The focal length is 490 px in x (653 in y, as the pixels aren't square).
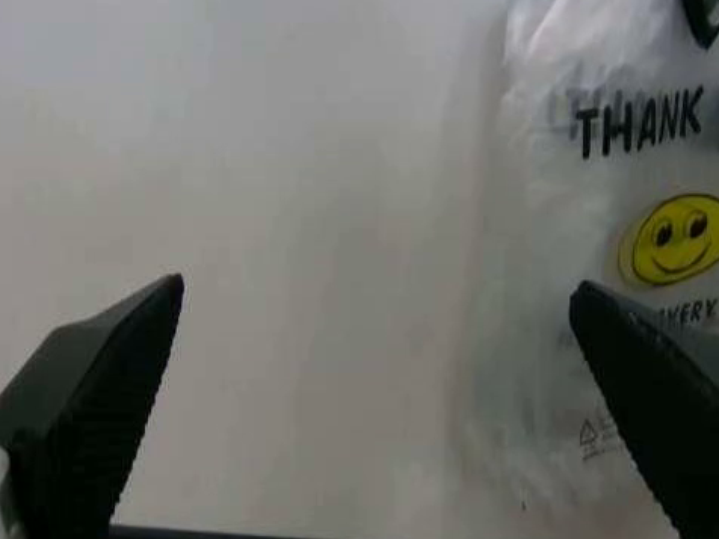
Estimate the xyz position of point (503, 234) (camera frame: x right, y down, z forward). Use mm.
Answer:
(117, -21, 407)

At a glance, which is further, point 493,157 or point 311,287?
point 311,287

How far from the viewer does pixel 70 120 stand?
0.46m

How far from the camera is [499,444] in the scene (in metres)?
0.44

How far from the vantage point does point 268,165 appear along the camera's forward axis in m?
0.47

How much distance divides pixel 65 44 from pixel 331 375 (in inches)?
13.97

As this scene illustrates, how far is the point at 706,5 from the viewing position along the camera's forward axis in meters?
0.41

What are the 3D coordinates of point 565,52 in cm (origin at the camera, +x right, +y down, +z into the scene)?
(15.8, -12.5, 39.0)

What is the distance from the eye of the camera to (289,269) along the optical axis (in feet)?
1.65

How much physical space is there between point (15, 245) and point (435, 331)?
1.464 ft

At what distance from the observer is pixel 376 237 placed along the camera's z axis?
0.49 m

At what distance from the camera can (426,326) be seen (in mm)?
517

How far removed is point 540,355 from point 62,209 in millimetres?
473

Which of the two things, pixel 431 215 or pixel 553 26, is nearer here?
pixel 553 26

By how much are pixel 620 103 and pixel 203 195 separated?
374 mm

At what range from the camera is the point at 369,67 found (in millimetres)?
454

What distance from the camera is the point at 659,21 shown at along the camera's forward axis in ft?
1.32

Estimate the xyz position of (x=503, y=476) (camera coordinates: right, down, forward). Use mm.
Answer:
(129, 139, 442)

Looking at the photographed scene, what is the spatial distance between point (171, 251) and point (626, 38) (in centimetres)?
43.1

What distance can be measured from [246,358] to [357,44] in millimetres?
267
